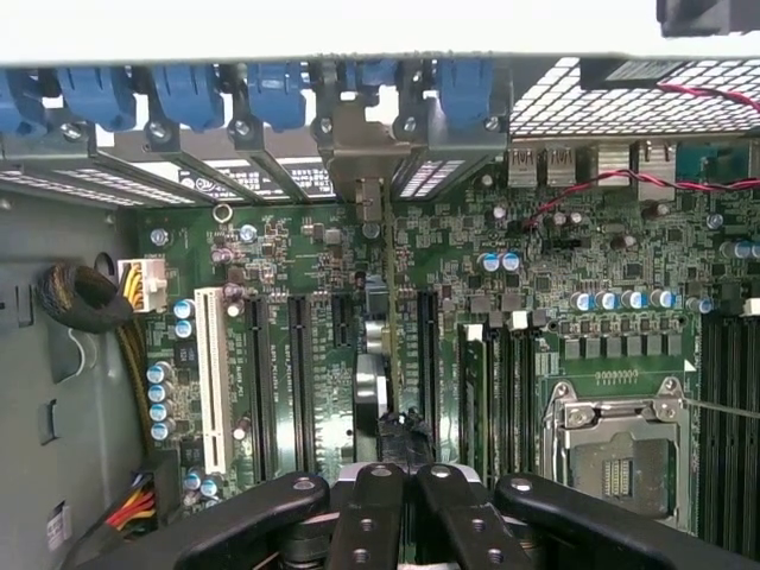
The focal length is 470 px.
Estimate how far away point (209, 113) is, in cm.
10.3
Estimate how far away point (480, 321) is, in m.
0.228
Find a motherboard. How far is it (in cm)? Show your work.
Pixel: (542, 339)
Endpoints: (147, 339), (746, 339)
Span in the image = 746 - 147 = 599 px
True span ≈ 29.5 cm
Distance from the camera = focal length × true span / span in the image = 470 × 29.5 / 599 = 23.1 cm
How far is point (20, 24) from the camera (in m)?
0.071
